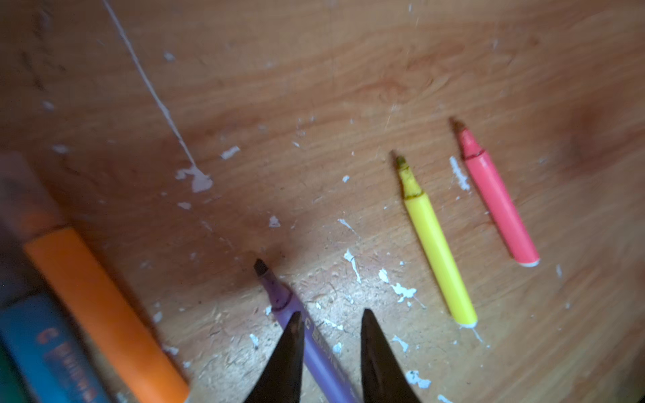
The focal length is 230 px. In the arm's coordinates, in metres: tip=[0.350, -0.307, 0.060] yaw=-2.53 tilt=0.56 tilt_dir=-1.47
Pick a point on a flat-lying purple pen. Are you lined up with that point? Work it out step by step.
Flat-lying purple pen: at (279, 296)
Going straight down, the gripper lands at: (303, 285)
Error right in the image ≈ -0.015 m
Error up in the image ≈ 0.000 m
Image right, in the arm's axes = (cos(yaw), sin(yaw)) = (cos(-2.53), sin(-2.53)) = (-0.819, -0.574)
Image up, in the arm's axes = (-sin(yaw), cos(yaw)) = (0.574, -0.819)
Move = error right × image right + error up × image up = -0.015 × (-0.819, -0.574) + 0.000 × (0.574, -0.819) = (0.012, 0.009) m
New position = tip + move = (0.350, -0.307) + (0.012, 0.009) = (0.362, -0.298) m
Distance to move = √(0.012² + 0.009²) = 0.015 m
Lined up (within 0.02 m)? 0.015 < 0.02, so yes
